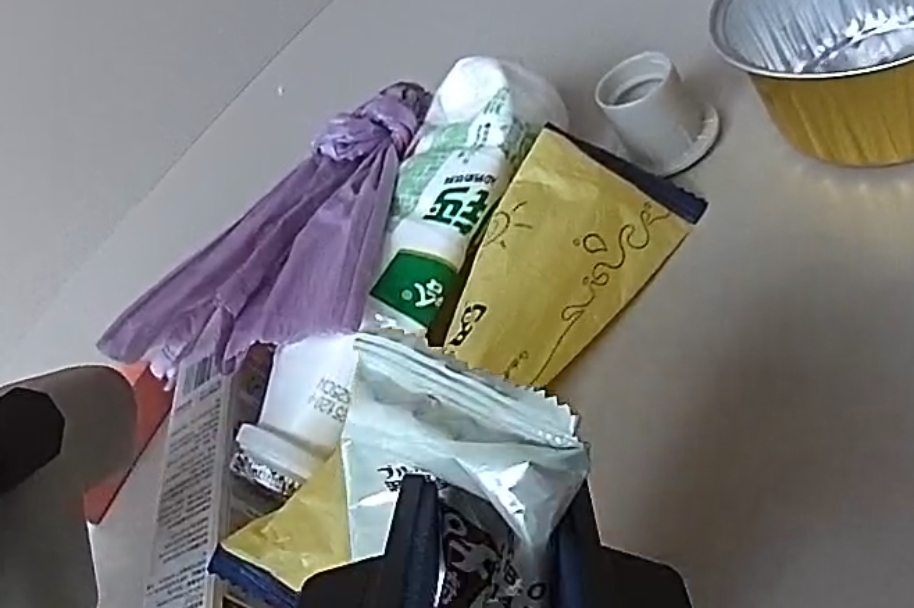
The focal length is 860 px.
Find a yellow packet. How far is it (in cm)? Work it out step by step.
Location: (572, 245)
Opposite edges: (486, 226), (624, 306)
Apparent span = √((624 - 486)² + (306 - 226)²) = 160 px
True span ≈ 3.9 cm
Depth = focal length × true span / apparent span = 860 × 3.9 / 160 = 21.0 cm
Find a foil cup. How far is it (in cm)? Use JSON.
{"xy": [866, 25], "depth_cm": 22.5}
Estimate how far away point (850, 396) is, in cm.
16.2
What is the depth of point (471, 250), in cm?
21.6
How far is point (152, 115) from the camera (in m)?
0.490
